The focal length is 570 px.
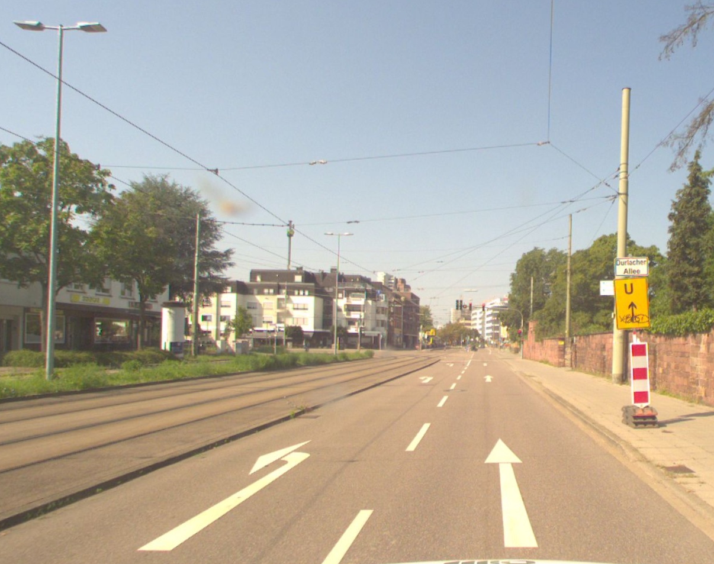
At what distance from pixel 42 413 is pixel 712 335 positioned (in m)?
14.4

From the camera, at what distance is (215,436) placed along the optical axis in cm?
977

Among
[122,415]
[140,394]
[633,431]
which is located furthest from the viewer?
[140,394]

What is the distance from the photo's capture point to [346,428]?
1072cm

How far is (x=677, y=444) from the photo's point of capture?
7.01 m

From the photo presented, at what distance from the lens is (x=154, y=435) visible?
1008 cm

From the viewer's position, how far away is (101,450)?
8.79 m

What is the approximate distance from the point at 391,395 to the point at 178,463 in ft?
34.4

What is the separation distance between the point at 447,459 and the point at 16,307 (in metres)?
39.0

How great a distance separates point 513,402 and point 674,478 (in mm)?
9038

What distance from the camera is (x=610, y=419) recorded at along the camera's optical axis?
969 centimetres

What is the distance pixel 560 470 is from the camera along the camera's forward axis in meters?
6.24

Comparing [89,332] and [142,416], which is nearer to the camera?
[142,416]

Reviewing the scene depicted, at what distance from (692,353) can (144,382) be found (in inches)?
665

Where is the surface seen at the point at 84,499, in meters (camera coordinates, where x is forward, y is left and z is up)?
(6.33, 2.64, -2.20)

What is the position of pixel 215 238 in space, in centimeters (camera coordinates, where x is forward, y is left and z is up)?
(6809, 1441, 433)

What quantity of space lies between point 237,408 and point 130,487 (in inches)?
297

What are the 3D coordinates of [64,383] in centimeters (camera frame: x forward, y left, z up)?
(1762, 767, -285)

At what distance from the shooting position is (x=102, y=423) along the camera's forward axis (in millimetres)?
11750

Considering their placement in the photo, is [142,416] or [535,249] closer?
[142,416]

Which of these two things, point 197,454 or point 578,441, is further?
point 197,454

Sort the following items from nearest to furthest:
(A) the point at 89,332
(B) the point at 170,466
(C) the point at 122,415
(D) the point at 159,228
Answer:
1. (B) the point at 170,466
2. (C) the point at 122,415
3. (D) the point at 159,228
4. (A) the point at 89,332

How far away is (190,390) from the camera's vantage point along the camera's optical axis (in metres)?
19.1
